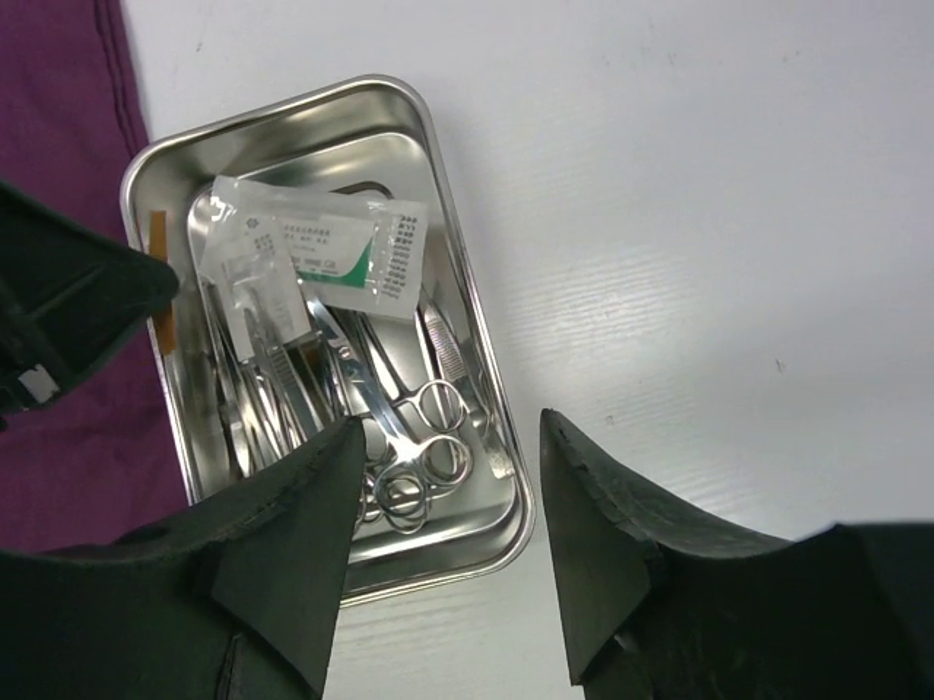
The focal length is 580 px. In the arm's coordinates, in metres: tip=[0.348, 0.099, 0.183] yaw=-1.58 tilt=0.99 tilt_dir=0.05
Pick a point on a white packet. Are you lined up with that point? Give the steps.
White packet: pixel (355, 247)
Going straight down, the gripper lands at: (488, 425)
Error right in the picture ~ -0.066 m
Error up in the picture ~ 0.091 m
Picture right, in the arm's axes = (cos(yaw), sin(yaw)) = (cos(-1.58), sin(-1.58)) = (-0.009, -1.000)
Picture up, in the arm's axes = (-sin(yaw), cos(yaw)) = (1.000, -0.009)
Move = error right * picture right + error up * picture up = -0.066 * (-0.009, -1.000) + 0.091 * (1.000, -0.009) = (0.092, 0.065) m
New position = tip + move = (0.348, 0.099) + (0.092, 0.065) = (0.440, 0.164) m
Distance to move = sqrt(0.092**2 + 0.065**2) = 0.113 m
Lined up (within 0.02 m)? 0.113 >= 0.02, so no
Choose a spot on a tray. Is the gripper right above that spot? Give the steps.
Tray: pixel (352, 137)
Going straight down, the gripper lands at: (488, 425)
Error right in the picture ~ -0.071 m
Error up in the picture ~ 0.156 m
Picture right, in the arm's axes = (cos(yaw), sin(yaw)) = (cos(-1.58), sin(-1.58)) = (-0.009, -1.000)
Picture up, in the arm's axes = (-sin(yaw), cos(yaw)) = (1.000, -0.009)
Move = error right * picture right + error up * picture up = -0.071 * (-0.009, -1.000) + 0.156 * (1.000, -0.009) = (0.157, 0.070) m
New position = tip + move = (0.348, 0.099) + (0.157, 0.070) = (0.505, 0.169) m
Distance to move = sqrt(0.157**2 + 0.070**2) = 0.172 m
Lined up (within 0.02 m)? 0.172 >= 0.02, so no
